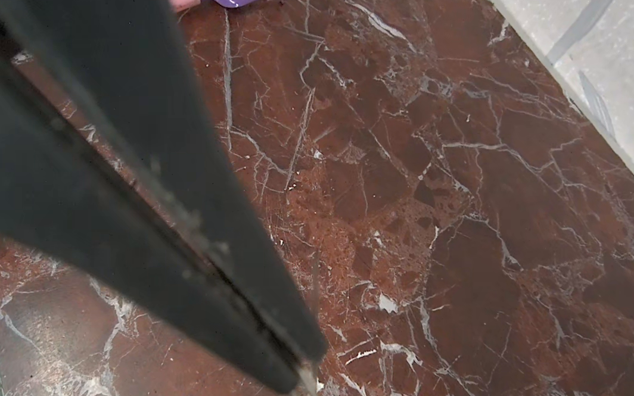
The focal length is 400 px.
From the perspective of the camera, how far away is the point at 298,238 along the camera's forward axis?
0.414 meters

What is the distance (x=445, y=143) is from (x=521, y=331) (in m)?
0.216

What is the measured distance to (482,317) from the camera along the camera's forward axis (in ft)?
1.325

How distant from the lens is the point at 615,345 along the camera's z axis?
411 millimetres

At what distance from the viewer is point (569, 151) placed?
52.0 centimetres

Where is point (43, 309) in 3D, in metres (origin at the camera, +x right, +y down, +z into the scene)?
(-0.245, 0.095, 0.348)

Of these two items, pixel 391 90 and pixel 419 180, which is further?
pixel 391 90

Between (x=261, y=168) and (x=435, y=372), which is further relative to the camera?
(x=261, y=168)

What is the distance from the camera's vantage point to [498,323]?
15.88 inches

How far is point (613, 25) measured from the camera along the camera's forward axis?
0.534m

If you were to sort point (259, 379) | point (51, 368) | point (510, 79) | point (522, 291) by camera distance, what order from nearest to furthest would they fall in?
point (259, 379), point (51, 368), point (522, 291), point (510, 79)

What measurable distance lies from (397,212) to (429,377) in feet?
0.526

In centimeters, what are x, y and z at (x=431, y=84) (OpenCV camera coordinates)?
(14.7, -13.6, 53.9)

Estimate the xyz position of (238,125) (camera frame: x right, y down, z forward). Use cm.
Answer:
(-9.1, -7.5, 46.7)

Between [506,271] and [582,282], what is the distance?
8.5 centimetres

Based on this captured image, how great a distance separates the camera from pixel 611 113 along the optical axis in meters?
0.562

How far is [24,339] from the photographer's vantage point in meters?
0.335

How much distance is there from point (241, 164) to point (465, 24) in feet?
1.269

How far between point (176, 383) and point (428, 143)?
0.366 m

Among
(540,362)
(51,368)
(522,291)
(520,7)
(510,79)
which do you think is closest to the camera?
(51,368)

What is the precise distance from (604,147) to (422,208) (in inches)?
10.64

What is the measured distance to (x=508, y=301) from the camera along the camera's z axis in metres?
0.416

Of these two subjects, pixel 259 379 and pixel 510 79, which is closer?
pixel 259 379
